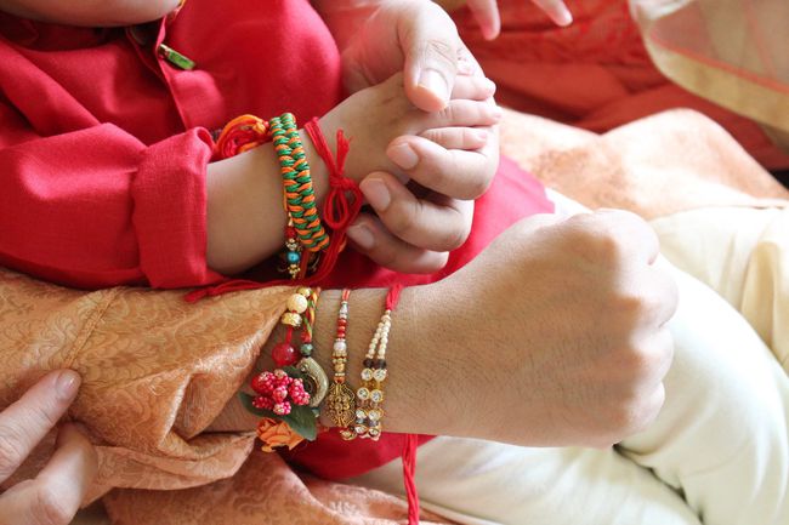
Q: the depth at the spot at <418, 70>?
a. 75 centimeters
b. 47 centimeters
c. 30 centimeters
A: b. 47 centimeters
Q: Distance from camera to the baby's red sleeve cuff: does it exceed 20 centimeters?
a. No
b. Yes
A: b. Yes
Q: What's the spatial distance between the striped beaded bracelet at <374, 378> and the baby's red sleeve cuff at <174, 211>?
a. 10 centimeters
b. 7 centimeters
A: a. 10 centimeters
Q: I want to know how far the gold decorative pendant at <341, 404> is from the camera.
a. 426 centimeters
b. 204 centimeters
c. 98 centimeters
d. 47 centimeters
A: d. 47 centimeters
